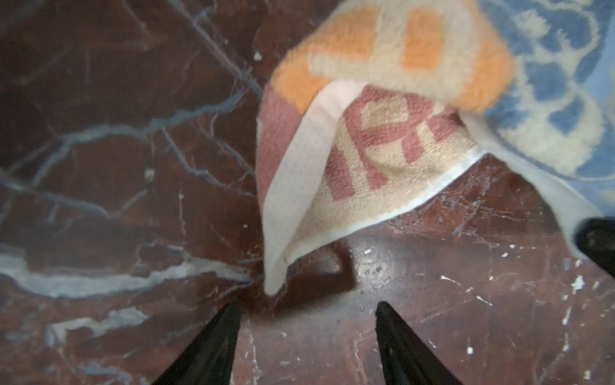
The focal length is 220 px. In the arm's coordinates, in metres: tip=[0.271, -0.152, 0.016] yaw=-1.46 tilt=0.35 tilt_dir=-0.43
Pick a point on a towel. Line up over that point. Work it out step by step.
Towel: pixel (415, 86)
Spot straight below the gripper: (300, 301)
Error right in the image ≈ 0.029 m
Error up in the image ≈ 0.084 m
Image right, in the arm's axes = (cos(yaw), sin(yaw)) = (cos(-1.46), sin(-1.46)) = (0.111, -0.994)
Image up, in the arm's axes = (-sin(yaw), cos(yaw)) = (0.994, 0.111)
Move = error right * image right + error up * image up = 0.029 * (0.111, -0.994) + 0.084 * (0.994, 0.111) = (0.087, -0.020) m
New position = tip + move = (0.271, -0.152) + (0.087, -0.020) = (0.358, -0.172) m
Length of the move = sqrt(0.087^2 + (-0.020)^2) = 0.089 m
Lined up before moving (within 0.02 m)? 0.089 >= 0.02, so no
